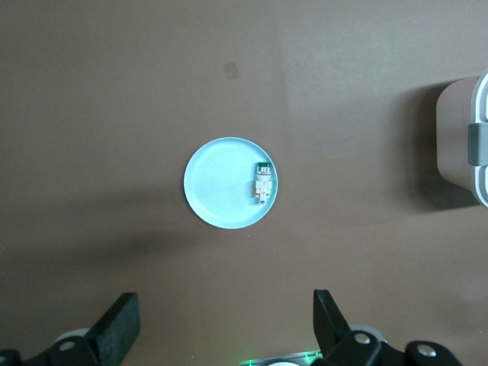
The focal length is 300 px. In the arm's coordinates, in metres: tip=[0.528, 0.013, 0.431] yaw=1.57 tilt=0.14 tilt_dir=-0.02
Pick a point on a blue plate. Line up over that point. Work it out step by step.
Blue plate: pixel (221, 169)
Where the gripper would land: (241, 168)
Error right in the picture ≈ -0.040 m
Error up in the picture ≈ -0.002 m
Picture right, in the arm's axes = (cos(yaw), sin(yaw)) = (cos(1.57), sin(1.57)) = (0.001, 1.000)
Picture up, in the arm's axes = (-sin(yaw), cos(yaw)) = (-1.000, 0.001)
Move = error right × picture right + error up × picture up = -0.040 × (0.001, 1.000) + (-0.002) × (-1.000, 0.001) = (0.002, -0.040) m
Goal = tip + move = (0.528, 0.013) + (0.002, -0.040) = (0.530, -0.027) m
Distance to move = √(0.002² + (-0.040)²) = 0.040 m
Lined up already (within 0.02 m)? 0.040 ≥ 0.02, so no
